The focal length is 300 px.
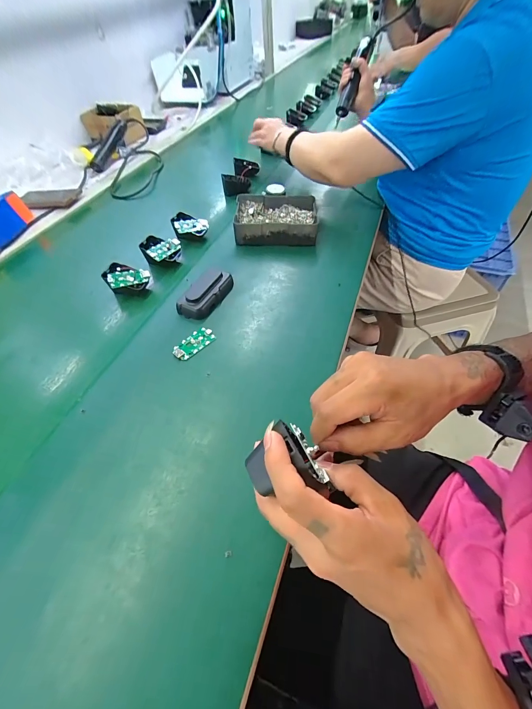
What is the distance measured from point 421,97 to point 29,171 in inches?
37.87

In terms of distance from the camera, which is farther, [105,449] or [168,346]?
[168,346]

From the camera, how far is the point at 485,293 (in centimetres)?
83.3

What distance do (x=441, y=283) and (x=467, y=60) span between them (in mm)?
403

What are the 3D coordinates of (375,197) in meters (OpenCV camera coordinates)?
(0.260, -0.374, 0.713)

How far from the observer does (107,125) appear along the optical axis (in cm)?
95.2

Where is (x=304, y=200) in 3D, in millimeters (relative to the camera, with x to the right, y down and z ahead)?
(81, -322, 628)

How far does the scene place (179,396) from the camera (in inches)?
15.11

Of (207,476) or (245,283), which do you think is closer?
(207,476)

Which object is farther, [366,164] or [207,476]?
[366,164]

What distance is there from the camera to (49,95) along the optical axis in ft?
2.983

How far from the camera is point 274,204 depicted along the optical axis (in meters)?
0.634

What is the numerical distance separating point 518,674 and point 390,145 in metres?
0.712

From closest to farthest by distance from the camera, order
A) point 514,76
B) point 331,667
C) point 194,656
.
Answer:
point 194,656, point 331,667, point 514,76

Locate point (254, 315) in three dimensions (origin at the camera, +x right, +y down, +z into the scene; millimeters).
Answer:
(-18, -62, 474)

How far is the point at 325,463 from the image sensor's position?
0.231 metres

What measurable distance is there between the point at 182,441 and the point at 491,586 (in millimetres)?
365

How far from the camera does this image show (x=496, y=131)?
507mm

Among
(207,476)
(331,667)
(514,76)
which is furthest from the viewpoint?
(514,76)

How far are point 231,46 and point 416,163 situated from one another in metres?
1.337

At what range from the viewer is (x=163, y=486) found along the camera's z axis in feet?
1.044

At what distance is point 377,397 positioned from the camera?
0.687 ft

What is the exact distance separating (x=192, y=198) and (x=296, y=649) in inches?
52.40
